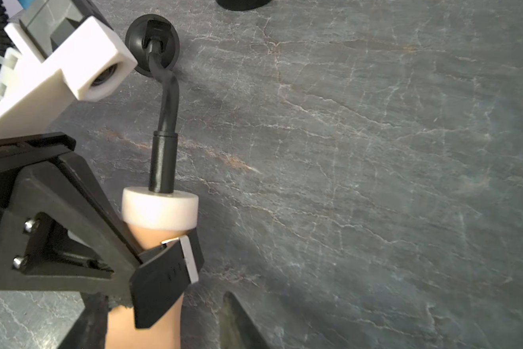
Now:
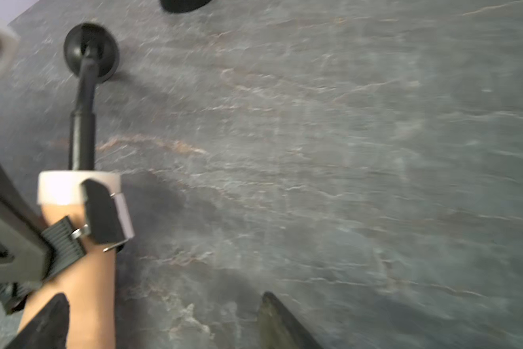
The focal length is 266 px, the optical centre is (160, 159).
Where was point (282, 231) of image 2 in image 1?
[333, 267]
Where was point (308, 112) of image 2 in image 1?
[369, 148]
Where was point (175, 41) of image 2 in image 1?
[229, 42]
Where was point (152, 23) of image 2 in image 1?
[205, 17]
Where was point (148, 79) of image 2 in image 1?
[201, 80]
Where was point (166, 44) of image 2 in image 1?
[220, 44]
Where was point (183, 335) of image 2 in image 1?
out of view
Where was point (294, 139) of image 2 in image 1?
[352, 174]
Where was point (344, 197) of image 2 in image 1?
[399, 244]
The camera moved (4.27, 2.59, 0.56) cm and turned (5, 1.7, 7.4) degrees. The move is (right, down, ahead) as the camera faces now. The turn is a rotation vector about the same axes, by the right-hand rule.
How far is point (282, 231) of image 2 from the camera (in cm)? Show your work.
Match in image 1: (333, 267)
Lens distortion: small, but non-square pixels can throw off triangulation
Depth ≈ 17.6 cm
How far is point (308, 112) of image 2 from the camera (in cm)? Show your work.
Match in image 1: (369, 148)
Lens distortion: small
With the camera's turn undone = (369, 148) rotated by (-5, -1.7, -7.4) degrees = (354, 146)
Parallax in x = 354 − 308 = 46 px
Pixels from centre = 354 − 160 = 194 px
Depth = (focal length × move right − pixels from centre × move ahead) / parallax = (266 × 4.27 − 194 × 0.56) / 46 = (1135.82 − 108.64) / 46 = 1027.18 / 46 = 22.3 cm
